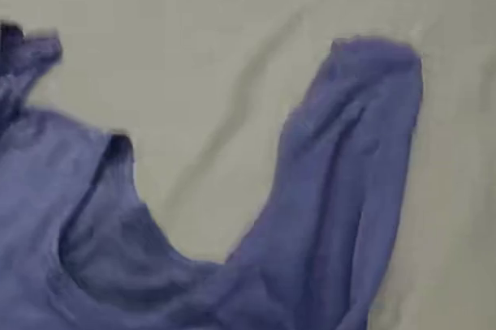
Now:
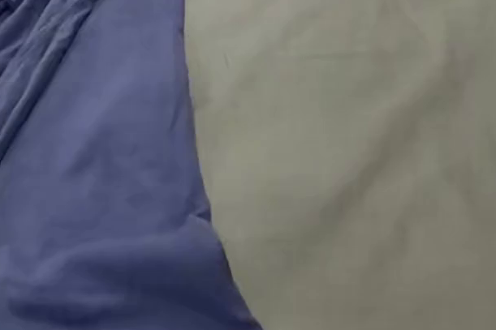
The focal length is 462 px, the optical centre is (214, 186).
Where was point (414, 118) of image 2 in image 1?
[460, 265]
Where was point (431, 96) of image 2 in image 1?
[475, 238]
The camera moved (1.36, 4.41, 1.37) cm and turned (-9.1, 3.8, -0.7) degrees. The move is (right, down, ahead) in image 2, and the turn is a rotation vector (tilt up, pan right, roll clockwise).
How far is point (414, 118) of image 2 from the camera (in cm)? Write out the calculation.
In image 1: (460, 265)
Lens distortion: too large to triangulate
Depth by eye ≈ 23.1 cm
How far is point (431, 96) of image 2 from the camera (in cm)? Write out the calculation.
In image 1: (475, 238)
Lens distortion: too large to triangulate
Depth by eye ≈ 24.1 cm
